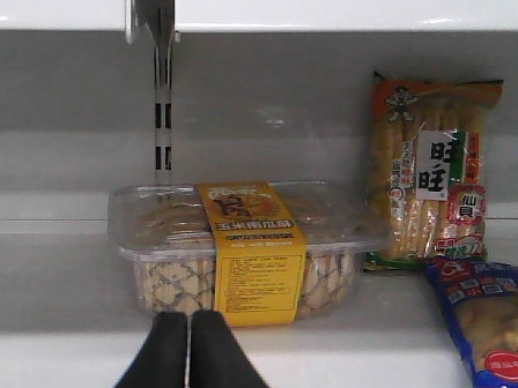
the yellow label seen at x=261, y=245 width (real) = 72 mm
